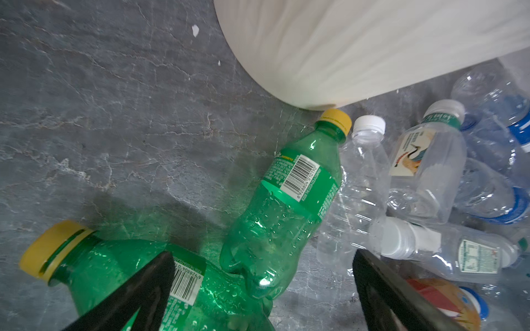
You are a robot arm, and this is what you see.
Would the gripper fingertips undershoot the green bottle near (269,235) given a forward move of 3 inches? No.
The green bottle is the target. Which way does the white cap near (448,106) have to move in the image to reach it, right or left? Left.
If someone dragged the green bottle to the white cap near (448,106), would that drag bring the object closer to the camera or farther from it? Farther.
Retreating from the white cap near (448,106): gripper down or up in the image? Down.
